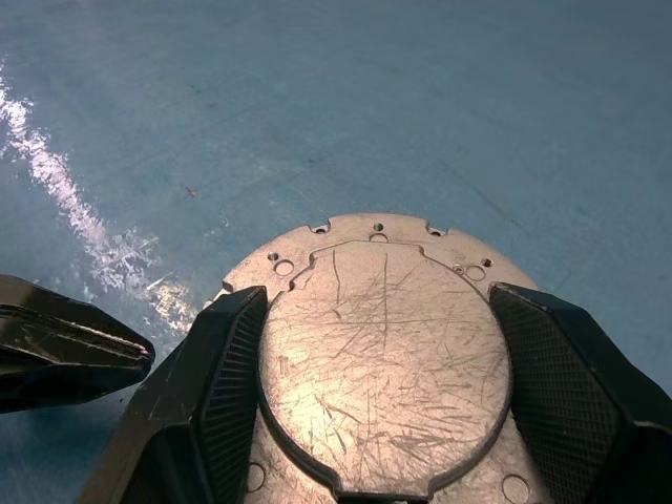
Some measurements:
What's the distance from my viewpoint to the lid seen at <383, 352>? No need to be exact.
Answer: 0.09 metres
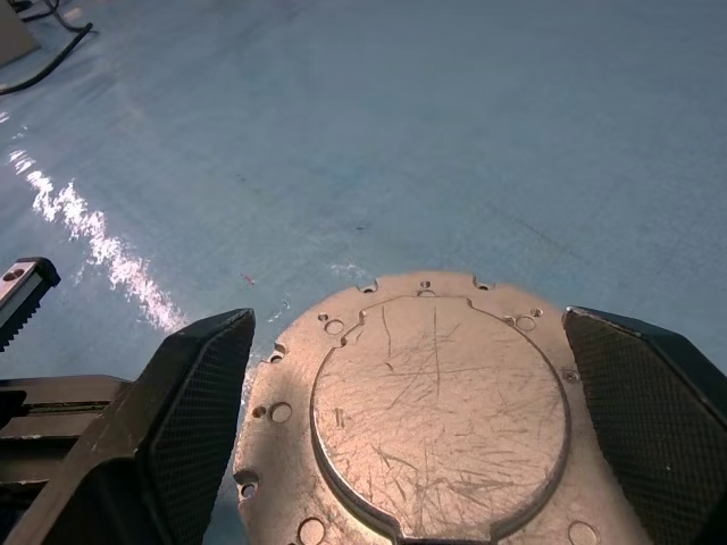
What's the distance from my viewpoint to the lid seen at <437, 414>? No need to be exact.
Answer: 0.09 metres
